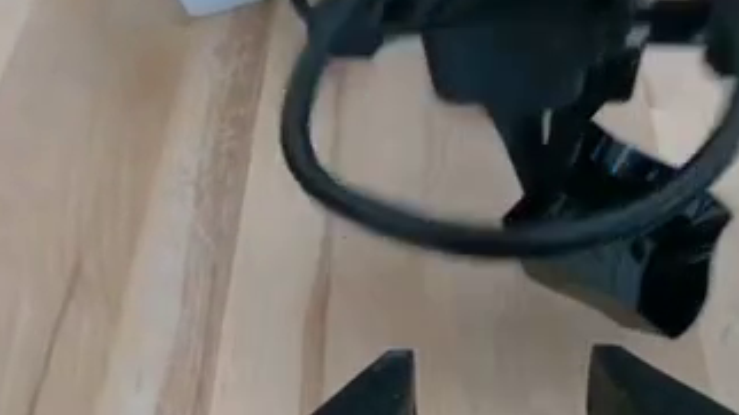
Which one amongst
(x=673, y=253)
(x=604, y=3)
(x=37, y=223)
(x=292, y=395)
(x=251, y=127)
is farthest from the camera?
(x=251, y=127)

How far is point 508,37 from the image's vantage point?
0.228 m

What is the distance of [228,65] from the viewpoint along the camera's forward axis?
44.3 cm

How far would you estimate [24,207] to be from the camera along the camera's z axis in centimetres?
37.3

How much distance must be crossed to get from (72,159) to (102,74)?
0.062 m

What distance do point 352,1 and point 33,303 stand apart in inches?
7.74

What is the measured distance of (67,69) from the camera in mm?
430

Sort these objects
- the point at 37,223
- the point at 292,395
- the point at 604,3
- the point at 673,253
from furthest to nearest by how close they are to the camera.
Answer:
the point at 37,223 > the point at 292,395 > the point at 673,253 > the point at 604,3

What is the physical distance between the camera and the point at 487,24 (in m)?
0.229

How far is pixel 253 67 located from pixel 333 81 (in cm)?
4.7

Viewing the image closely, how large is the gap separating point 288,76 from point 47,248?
0.538 ft

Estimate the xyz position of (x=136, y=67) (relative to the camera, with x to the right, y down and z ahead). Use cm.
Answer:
(-13.1, -7.8, 43.5)

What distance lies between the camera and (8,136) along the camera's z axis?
1.305ft

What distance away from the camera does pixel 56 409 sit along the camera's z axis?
1.036 ft

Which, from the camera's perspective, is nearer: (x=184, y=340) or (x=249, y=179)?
(x=184, y=340)

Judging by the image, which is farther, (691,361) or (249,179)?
(249,179)

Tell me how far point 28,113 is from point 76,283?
0.111 meters

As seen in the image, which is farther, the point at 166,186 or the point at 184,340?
the point at 166,186

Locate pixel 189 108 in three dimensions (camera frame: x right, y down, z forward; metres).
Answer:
(-0.098, -0.054, 0.420)

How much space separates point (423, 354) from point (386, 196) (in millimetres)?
91

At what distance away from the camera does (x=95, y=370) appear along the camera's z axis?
0.327 meters

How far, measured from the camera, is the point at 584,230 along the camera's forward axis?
8.96 inches

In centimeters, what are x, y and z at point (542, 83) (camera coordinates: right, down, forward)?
(5.5, -3.9, 23.3)
